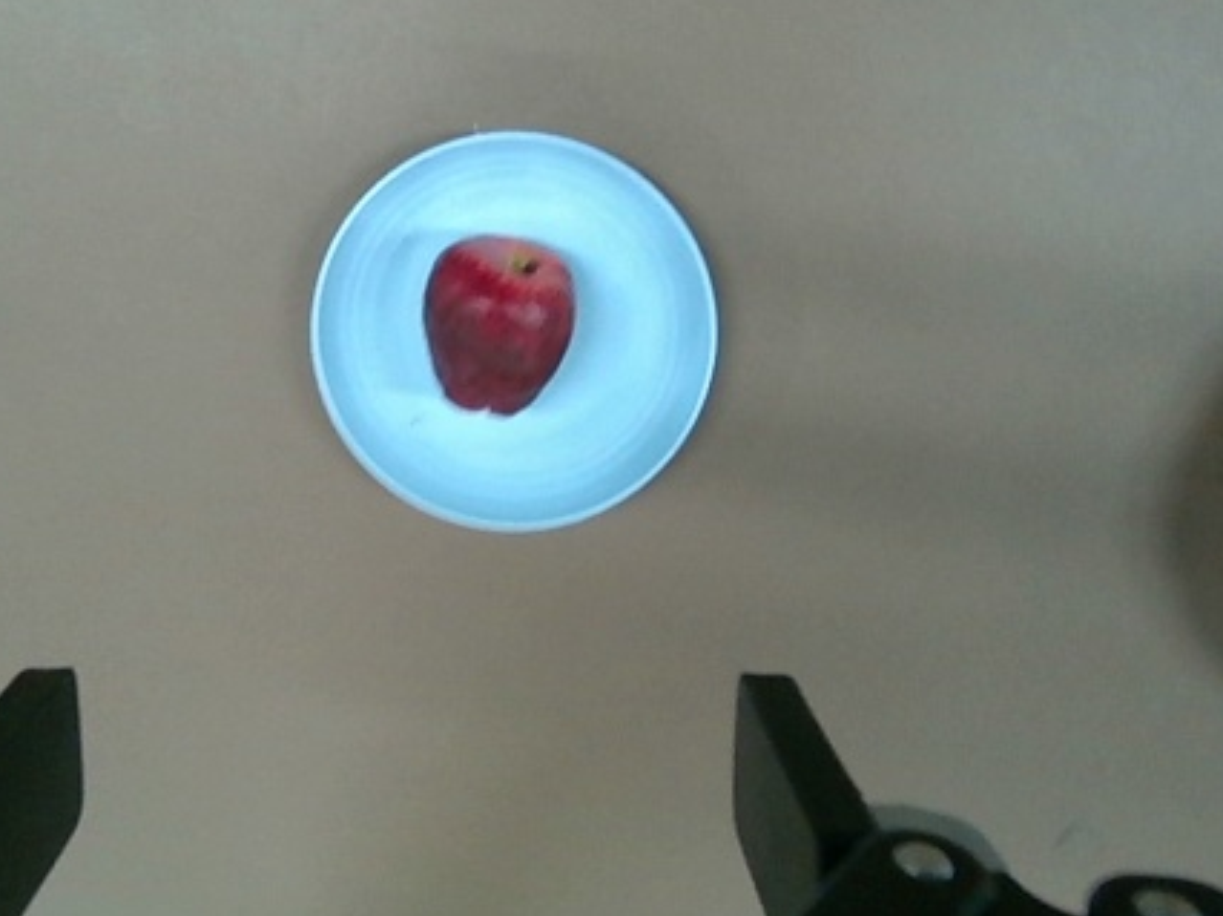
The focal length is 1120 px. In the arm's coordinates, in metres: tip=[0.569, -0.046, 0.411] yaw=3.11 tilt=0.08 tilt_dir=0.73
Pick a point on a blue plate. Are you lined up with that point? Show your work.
Blue plate: at (633, 337)
Going straight down, the gripper lands at: (497, 351)
Error right in the picture ≈ 0.065 m
Error up in the picture ≈ -0.006 m
Picture right, in the arm's axes = (cos(yaw), sin(yaw)) = (cos(3.11), sin(3.11)) = (-1.000, 0.032)
Picture up, in the arm's axes = (-sin(yaw), cos(yaw)) = (-0.032, -1.000)
Move = error right · picture right + error up · picture up = 0.065 · (-1.000, 0.032) + (-0.006) · (-0.032, -1.000) = (-0.065, 0.008) m
New position = tip + move = (0.569, -0.046) + (-0.065, 0.008) = (0.504, -0.038) m
Length of the move = √((-0.065)² + 0.008²) = 0.065 m
Lined up (within 0.02 m)? 0.065 ≥ 0.02, so no
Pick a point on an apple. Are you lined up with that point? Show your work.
Apple: at (500, 325)
Going straight down, the gripper lands at: (497, 351)
Error right in the picture ≈ 0.002 m
Error up in the picture ≈ 0.012 m
Picture right, in the arm's axes = (cos(yaw), sin(yaw)) = (cos(3.11), sin(3.11)) = (-1.000, 0.032)
Picture up, in the arm's axes = (-sin(yaw), cos(yaw)) = (-0.032, -1.000)
Move = error right · picture right + error up · picture up = 0.002 · (-1.000, 0.032) + 0.012 · (-0.032, -1.000) = (-0.002, -0.012) m
New position = tip + move = (0.569, -0.046) + (-0.002, -0.012) = (0.567, -0.058) m
Length of the move = √((-0.002)² + (-0.012)²) = 0.012 m
Lined up (within 0.02 m)? 0.012 < 0.02, so yes
